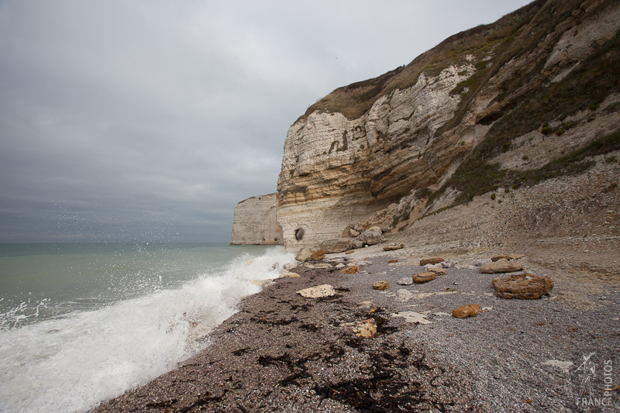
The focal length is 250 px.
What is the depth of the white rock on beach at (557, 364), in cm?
244.5
